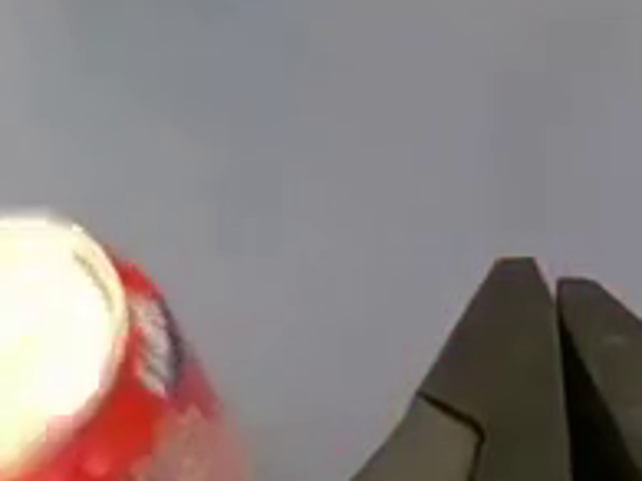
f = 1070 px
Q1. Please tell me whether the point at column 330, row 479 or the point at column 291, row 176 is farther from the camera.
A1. the point at column 291, row 176

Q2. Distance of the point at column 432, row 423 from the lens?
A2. approximately 73 mm

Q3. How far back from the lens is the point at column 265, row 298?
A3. approximately 349 mm

